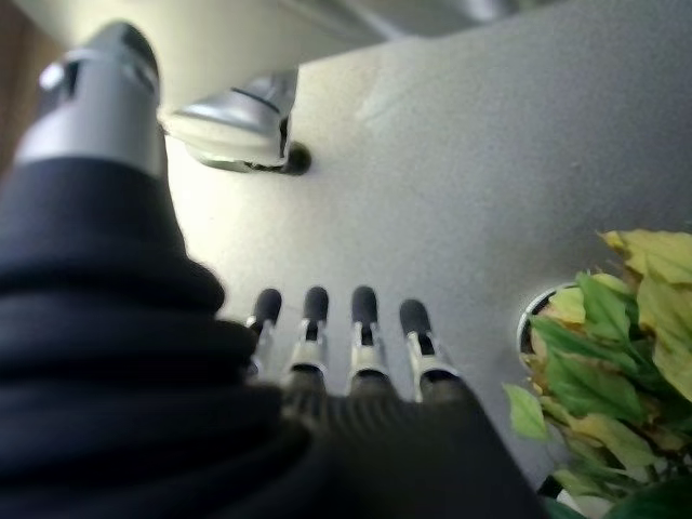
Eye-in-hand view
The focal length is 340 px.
Tell me the distance between the camera and pixel <347, 344>. [centimeters] Roughly is fine. Answer in a sentence.
It's about 55 cm away.
Tell me the distance between the camera and pixel <671, 450>. [centimeters] Roughly is fine. Answer in a sentence.
It's about 33 cm away.
Tell me the distance between the camera and pixel <117, 288>. [centimeters] Roughly is fine. Answer in a sentence.
It's about 5 cm away.
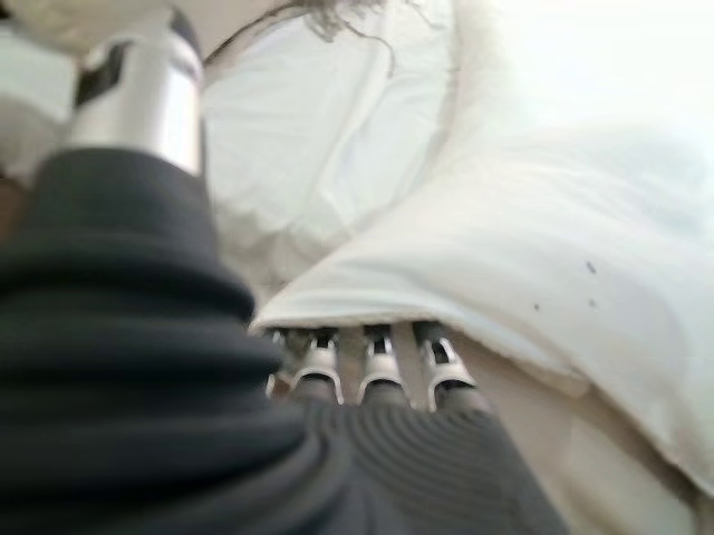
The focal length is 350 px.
Tell me the distance between the camera and pixel <268, 167>. [centimeters] Roughly is fine. Answer in a sentence.
It's about 44 cm away.
Tell me the distance between the camera and pixel <27, 49>. [centimeters] Roughly is fine. Answer in a sentence.
It's about 44 cm away.
Tell me the distance between the camera and pixel <264, 191>. [centimeters] Roughly is fine. Answer in a sentence.
It's about 42 cm away.
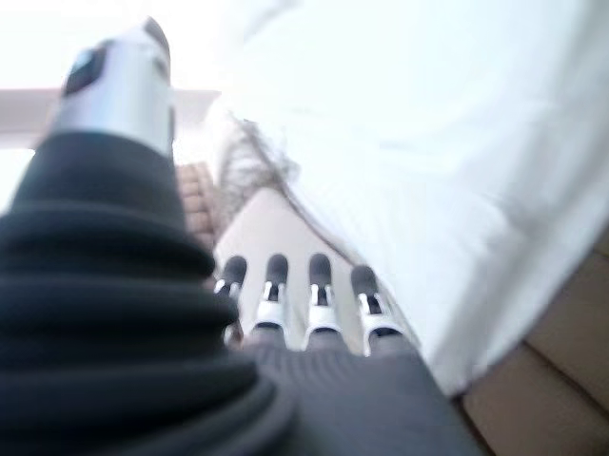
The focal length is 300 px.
Tell me the distance between the camera and pixel <450, 139>. [centimeters] Roughly is fine. Answer in a sentence.
It's about 37 cm away.
Tell me the distance between the camera and pixel <457, 333>. [centimeters] Roughly is fine. Answer in a sentence.
It's about 43 cm away.
Tell me the distance between the camera and pixel <581, 69>. [centimeters] Roughly is fine. Answer in a sentence.
It's about 27 cm away.
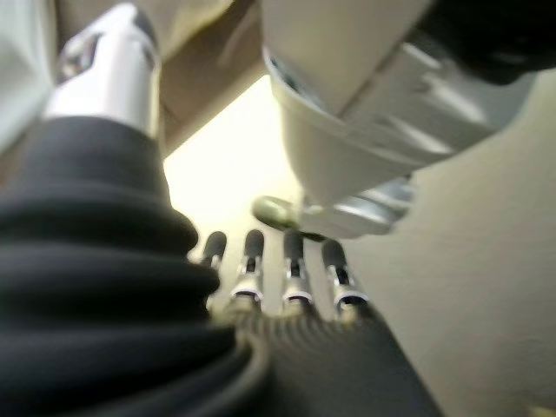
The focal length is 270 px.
Tell me the distance between the camera and pixel <211, 109>. [centimeters] Roughly is fine. Answer in a sentence.
It's about 43 cm away.
Tell me the distance between the camera and pixel <236, 82>. [centimeters] Roughly is fine. Answer in a sentence.
It's about 42 cm away.
Tell me the distance between the camera and pixel <205, 108>. [centimeters] Roughly is fine. Answer in a sentence.
It's about 42 cm away.
